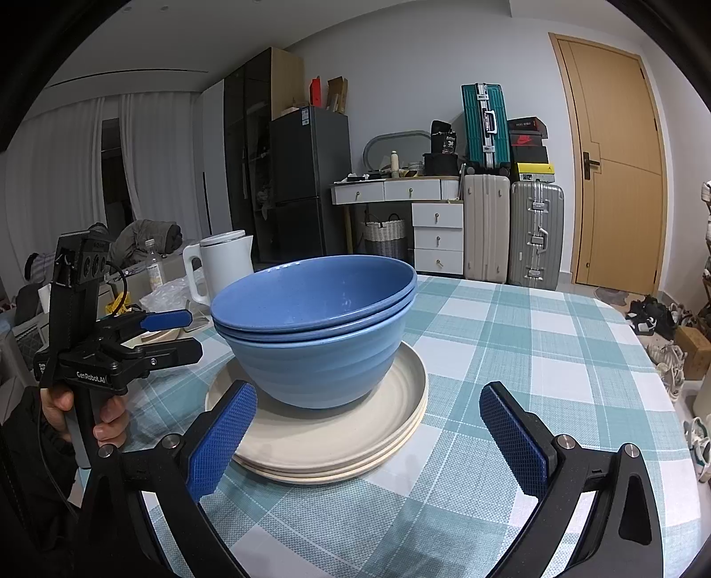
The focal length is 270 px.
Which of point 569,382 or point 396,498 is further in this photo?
point 569,382

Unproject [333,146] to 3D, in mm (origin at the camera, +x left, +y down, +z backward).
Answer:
(320, -1486, -2193)

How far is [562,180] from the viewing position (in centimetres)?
170.2

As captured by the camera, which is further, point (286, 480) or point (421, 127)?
point (421, 127)

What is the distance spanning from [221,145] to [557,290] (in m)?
3.740

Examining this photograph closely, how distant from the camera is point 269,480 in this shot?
18.6 centimetres

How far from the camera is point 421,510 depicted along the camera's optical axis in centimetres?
15.7

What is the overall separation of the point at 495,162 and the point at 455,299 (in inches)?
62.83

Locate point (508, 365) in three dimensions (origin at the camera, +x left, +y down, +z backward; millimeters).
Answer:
(-180, 74, -311)

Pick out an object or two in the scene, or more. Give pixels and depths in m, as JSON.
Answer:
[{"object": "plates", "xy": [329, 427], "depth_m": 0.236}, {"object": "bowls", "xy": [315, 324], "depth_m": 0.158}]

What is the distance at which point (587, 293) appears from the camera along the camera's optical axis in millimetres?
1720

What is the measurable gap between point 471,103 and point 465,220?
89.3cm

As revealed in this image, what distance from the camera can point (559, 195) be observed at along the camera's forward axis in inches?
53.36

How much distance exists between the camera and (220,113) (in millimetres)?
2235

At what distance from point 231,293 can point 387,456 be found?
0.205 m

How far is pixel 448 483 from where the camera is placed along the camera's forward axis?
17.6 centimetres

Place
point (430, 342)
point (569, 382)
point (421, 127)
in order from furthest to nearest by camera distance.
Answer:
1. point (421, 127)
2. point (430, 342)
3. point (569, 382)

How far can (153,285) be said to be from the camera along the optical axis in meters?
0.855
